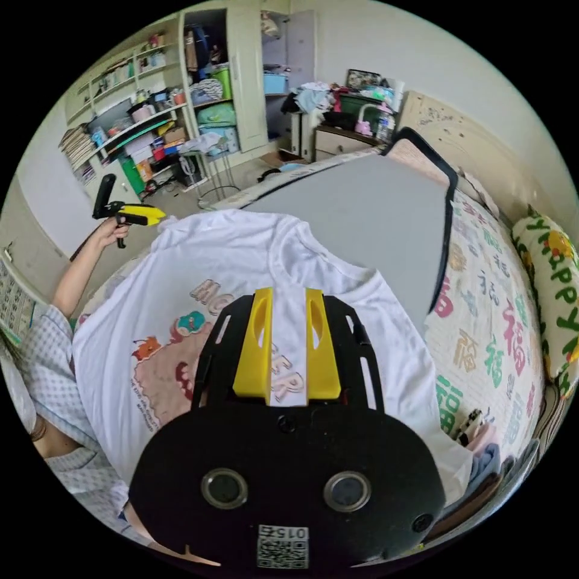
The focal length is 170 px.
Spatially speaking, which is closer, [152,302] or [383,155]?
[152,302]

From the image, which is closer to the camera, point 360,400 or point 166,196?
point 360,400

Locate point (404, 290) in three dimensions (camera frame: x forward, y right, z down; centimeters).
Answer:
(28.5, 21.7, -0.7)

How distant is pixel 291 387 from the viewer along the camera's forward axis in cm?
20.5

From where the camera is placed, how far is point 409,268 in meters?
0.313

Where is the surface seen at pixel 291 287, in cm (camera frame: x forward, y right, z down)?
(27.8, -0.1, -1.1)

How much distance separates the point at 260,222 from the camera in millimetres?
352

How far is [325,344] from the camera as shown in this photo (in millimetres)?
77

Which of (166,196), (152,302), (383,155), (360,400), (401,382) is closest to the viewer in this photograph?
(360,400)

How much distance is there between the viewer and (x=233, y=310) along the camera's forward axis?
0.312 ft

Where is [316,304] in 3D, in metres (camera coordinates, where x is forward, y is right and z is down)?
(0.101, 0.015, 0.006)

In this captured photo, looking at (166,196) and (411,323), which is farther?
(166,196)

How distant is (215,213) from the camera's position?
1.137ft

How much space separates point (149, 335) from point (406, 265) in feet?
1.712

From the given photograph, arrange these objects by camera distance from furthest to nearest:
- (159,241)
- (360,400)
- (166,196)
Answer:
1. (166,196)
2. (159,241)
3. (360,400)

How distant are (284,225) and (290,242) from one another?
48 millimetres

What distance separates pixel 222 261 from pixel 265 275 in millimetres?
93

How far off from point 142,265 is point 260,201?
1.119 feet

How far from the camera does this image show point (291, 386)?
0.675 ft

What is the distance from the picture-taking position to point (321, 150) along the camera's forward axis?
1.244 meters

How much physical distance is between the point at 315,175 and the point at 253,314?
2.009 ft

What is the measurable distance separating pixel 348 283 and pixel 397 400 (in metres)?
0.203

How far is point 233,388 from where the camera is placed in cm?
5.9
